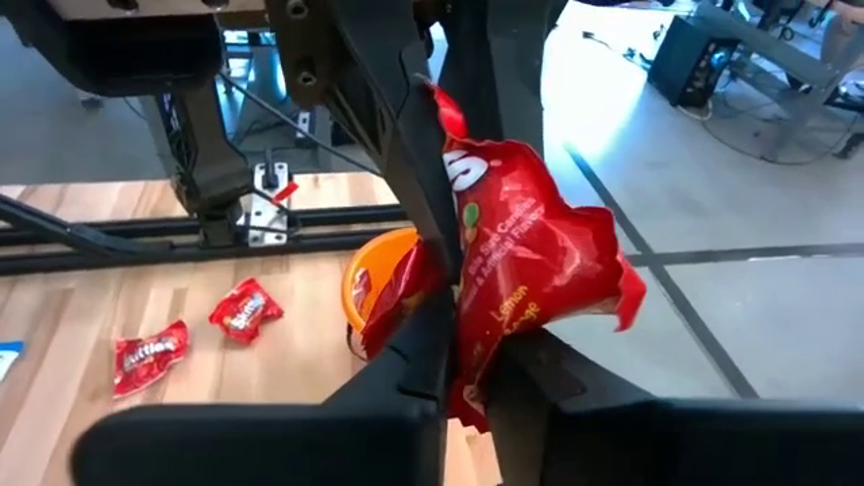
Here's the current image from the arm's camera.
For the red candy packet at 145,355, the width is 4.8cm.
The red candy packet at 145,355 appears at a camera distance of 47.0cm.
